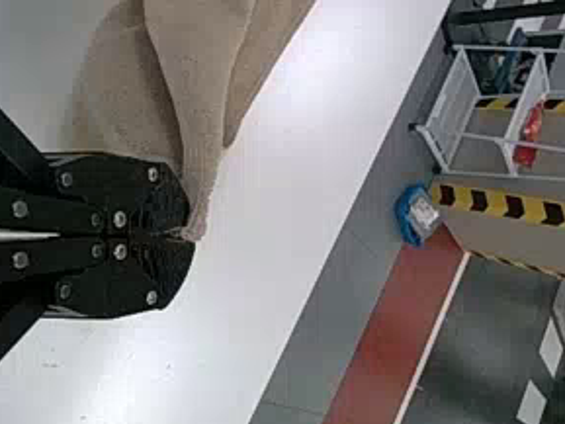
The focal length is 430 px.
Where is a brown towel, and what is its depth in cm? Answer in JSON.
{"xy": [182, 55], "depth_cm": 33.0}
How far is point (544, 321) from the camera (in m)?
5.672
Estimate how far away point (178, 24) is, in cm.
33.3
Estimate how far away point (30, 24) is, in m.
0.296
